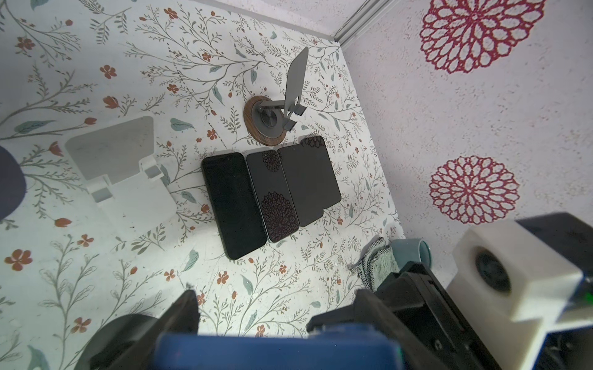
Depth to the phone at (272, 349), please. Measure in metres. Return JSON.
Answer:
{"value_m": 0.052}
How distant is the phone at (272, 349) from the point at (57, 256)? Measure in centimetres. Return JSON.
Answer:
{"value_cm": 26.6}
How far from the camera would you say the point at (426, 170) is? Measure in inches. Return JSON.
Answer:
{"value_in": 23.5}
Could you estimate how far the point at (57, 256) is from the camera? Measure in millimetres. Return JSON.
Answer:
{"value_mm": 204}
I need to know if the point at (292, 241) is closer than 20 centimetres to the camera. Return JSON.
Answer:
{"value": false}
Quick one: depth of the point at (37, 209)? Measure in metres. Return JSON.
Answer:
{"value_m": 0.203}
